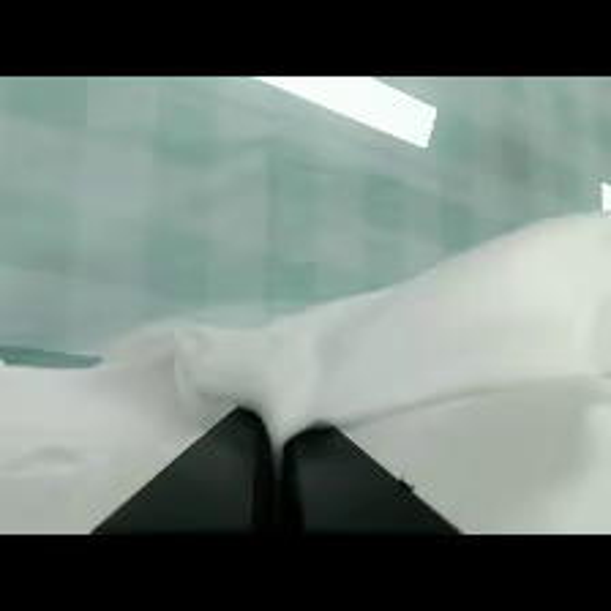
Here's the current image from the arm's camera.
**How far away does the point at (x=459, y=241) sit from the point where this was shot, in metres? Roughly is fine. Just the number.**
0.51

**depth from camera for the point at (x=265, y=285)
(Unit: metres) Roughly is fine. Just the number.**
0.40

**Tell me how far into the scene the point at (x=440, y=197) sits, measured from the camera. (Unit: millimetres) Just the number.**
502

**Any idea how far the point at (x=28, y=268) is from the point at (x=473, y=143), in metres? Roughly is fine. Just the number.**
0.37

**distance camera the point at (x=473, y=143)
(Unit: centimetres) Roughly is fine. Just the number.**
53

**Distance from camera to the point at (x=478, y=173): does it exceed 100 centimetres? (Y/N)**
N.

